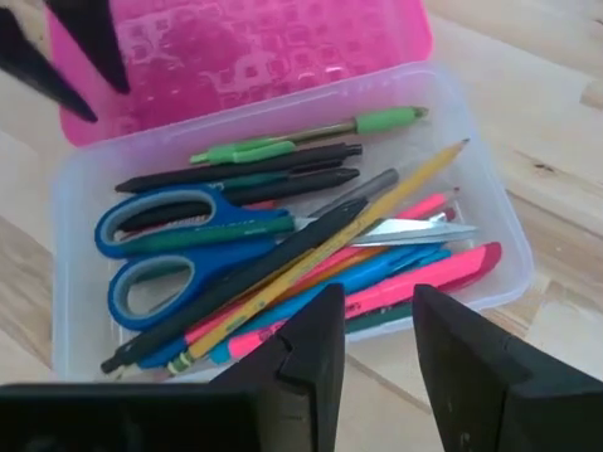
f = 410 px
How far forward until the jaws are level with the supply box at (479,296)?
Close to 0.089 metres.
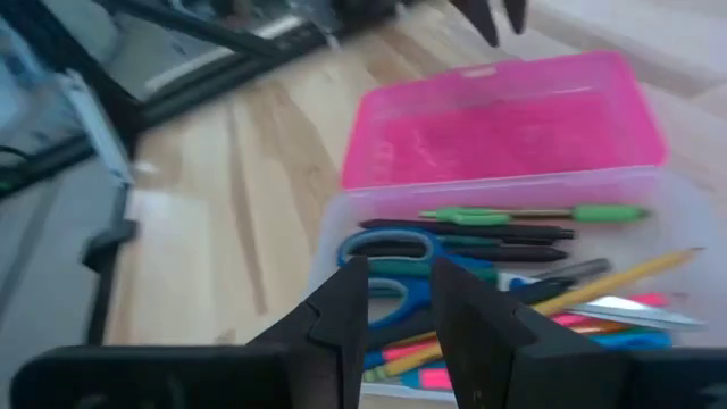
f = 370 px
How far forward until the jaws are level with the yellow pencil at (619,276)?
Close to 0.083 metres.
